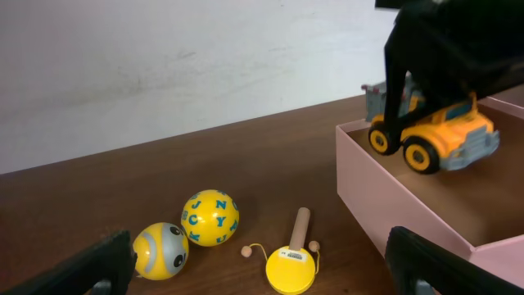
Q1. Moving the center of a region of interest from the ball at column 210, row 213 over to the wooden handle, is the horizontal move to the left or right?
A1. right

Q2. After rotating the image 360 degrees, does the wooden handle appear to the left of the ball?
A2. no

